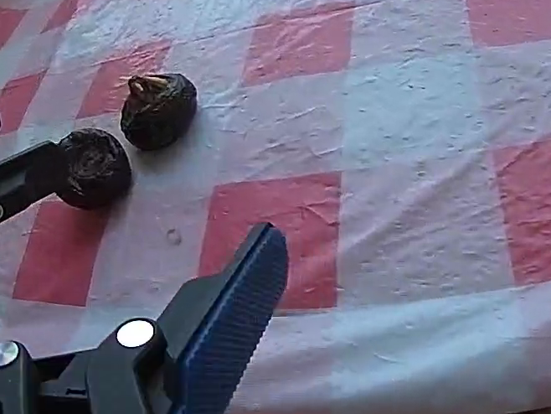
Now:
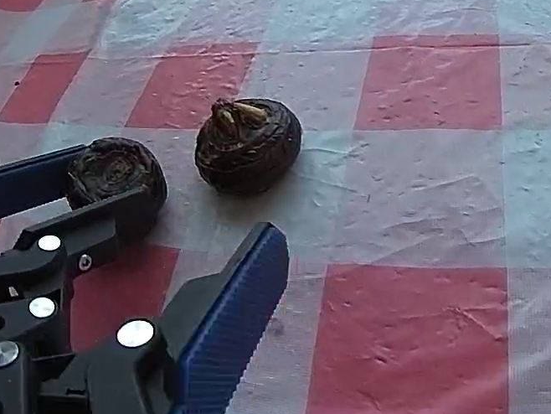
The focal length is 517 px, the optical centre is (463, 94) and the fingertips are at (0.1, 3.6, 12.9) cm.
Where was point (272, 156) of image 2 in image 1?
[171, 111]
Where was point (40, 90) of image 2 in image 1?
[10, 108]
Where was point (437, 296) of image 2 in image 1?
[289, 197]
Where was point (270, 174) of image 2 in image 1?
[172, 127]
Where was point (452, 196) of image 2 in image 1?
[305, 123]
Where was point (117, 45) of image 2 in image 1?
[68, 61]
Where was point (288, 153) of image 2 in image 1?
[184, 110]
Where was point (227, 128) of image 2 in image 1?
[139, 96]
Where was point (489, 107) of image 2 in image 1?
[340, 54]
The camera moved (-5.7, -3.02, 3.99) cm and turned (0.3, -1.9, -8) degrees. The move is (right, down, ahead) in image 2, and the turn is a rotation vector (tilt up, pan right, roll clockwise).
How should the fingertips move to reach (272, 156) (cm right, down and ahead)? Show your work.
Same point in image 1: (171, 111)
Lens distortion: too large to triangulate
Depth ≈ 16.6 cm
Right of the camera ≈ -6.5 cm
Down from the camera ≈ 2.1 cm
From the fingertips = (right, down, depth) − fingertips = (-6.5, 2.1, 16.6) − (0.1, 3.6, 12.9) = (-6.6, -1.5, 3.7) cm
Would closing now pinch that exact spot? no
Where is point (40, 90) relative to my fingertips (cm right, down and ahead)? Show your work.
Same point in image 1: (10, 108)
Lens distortion: too large to triangulate
Depth ≈ 22.1 cm
Right of the camera ≈ -24.1 cm
Down from the camera ≈ -0.2 cm
From the fingertips = (right, down, depth) − fingertips = (-24.1, -0.2, 22.1) − (0.1, 3.6, 12.9) = (-24.2, -3.8, 9.2) cm
Would closing now pinch that exact spot? no
